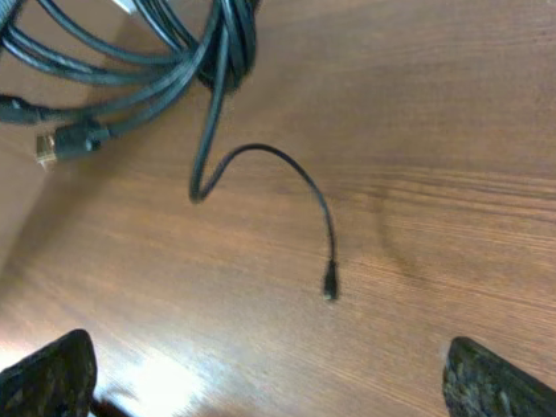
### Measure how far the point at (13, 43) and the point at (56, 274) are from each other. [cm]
Approx. 65.0 cm

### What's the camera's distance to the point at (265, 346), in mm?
Approx. 450 mm

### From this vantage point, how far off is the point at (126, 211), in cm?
Approx. 70.0 cm

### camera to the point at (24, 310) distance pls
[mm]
Approx. 765 mm

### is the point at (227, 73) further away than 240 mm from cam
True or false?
False

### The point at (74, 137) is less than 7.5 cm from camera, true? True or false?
False

